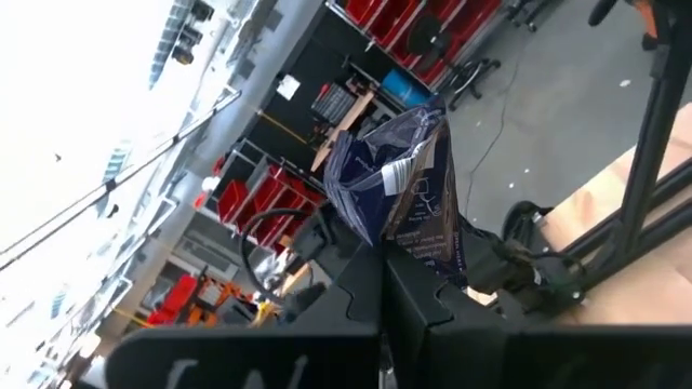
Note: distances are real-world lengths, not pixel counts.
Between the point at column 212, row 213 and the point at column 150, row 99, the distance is 5.6 feet.
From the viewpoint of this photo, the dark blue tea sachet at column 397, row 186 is 0.3 feet away.
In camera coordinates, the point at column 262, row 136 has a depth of 15.8 feet.
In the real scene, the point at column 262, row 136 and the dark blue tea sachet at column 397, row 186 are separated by 16.2 feet, point to point.
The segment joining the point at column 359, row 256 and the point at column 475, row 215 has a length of 8.1 feet.
